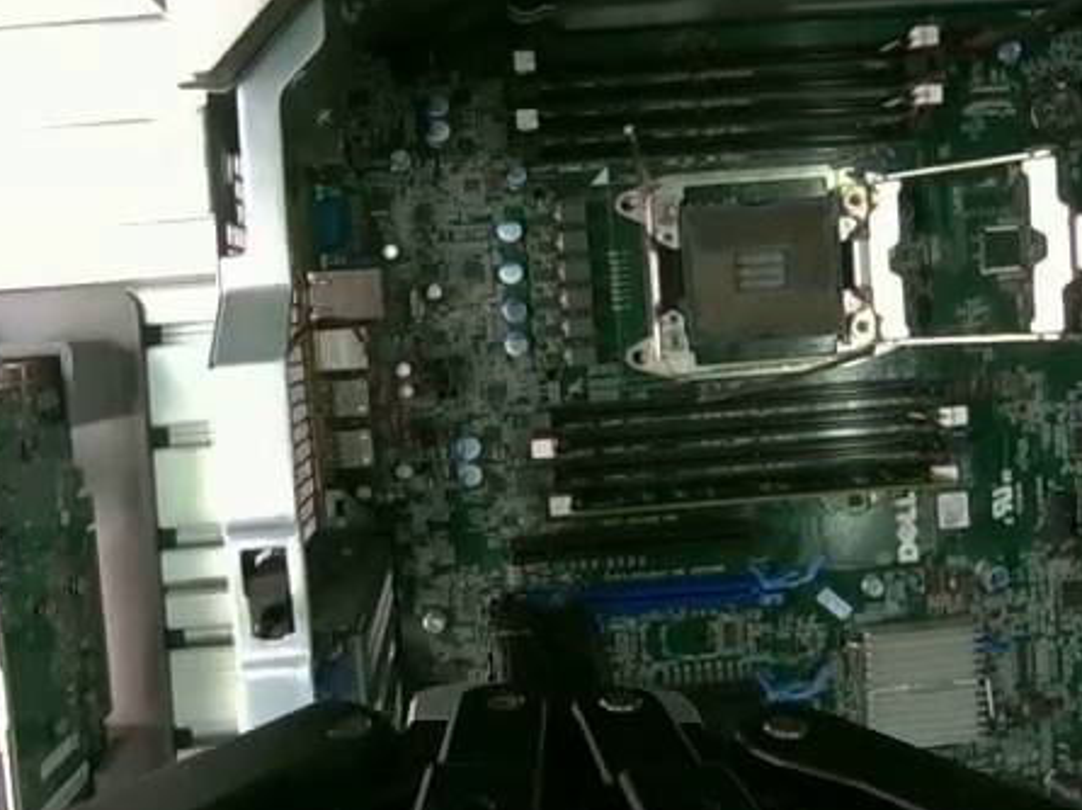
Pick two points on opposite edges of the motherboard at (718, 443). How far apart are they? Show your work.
Actual size ≈ 24.7 cm
Opposite edges: (707, 30), (726, 691)
Size in pixels = √((726 − 707)² + (691 − 30)²) = 661 px
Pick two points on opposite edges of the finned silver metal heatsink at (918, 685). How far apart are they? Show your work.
Actual size ≈ 4.4 cm
Opposite edges: (863, 689), (979, 681)
Size in pixels = √((979 − 863)² + (689 − 681)²) = 116 px
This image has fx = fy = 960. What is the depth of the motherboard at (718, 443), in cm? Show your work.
Depth = focal length × actual size ÷ size in pixels = 960 × 24.7 ÷ 661 = 35.9 cm
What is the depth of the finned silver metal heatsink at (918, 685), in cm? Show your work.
Depth = focal length × actual size ÷ size in pixels = 960 × 4.4 ÷ 116 = 36.4 cm
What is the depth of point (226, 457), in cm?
20.3
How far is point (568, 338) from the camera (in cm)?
34.9
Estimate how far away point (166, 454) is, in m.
0.371
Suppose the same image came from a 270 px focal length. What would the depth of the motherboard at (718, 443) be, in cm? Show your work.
Depth = focal length × actual size ÷ size in pixels = 270 × 24.7 ÷ 661 = 10.1 cm
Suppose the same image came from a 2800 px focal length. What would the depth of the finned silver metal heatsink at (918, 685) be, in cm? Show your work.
Depth = focal length × actual size ÷ size in pixels = 2800 × 4.4 ÷ 116 = 106.2 cm
